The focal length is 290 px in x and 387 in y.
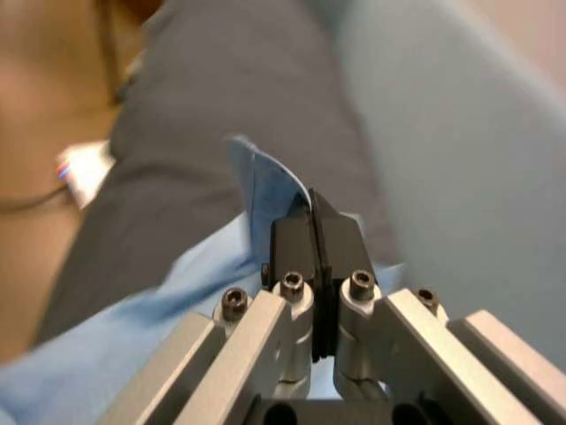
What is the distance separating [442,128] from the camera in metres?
0.675

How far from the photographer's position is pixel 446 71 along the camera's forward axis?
70.1cm

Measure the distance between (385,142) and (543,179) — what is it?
37.2 cm

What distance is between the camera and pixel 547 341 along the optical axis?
429 millimetres

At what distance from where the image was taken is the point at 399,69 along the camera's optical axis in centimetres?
83.3

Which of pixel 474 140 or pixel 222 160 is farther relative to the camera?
pixel 474 140

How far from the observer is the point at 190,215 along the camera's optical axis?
298 mm

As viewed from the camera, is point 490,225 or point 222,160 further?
point 490,225

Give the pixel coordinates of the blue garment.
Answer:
[262, 182]

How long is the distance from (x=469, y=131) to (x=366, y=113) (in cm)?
33.4

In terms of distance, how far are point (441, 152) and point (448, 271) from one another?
8.45 inches

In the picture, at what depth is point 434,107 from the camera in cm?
70.5

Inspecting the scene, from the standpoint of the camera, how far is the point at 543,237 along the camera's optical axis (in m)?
0.467

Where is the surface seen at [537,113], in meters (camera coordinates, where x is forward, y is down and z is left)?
(0.526, -0.137, -0.473)

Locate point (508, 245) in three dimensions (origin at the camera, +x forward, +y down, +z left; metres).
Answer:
(0.504, 0.043, -0.402)

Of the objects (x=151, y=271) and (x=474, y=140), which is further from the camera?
(x=474, y=140)

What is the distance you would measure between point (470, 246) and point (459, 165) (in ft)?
0.470

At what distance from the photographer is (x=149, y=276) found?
25.0cm
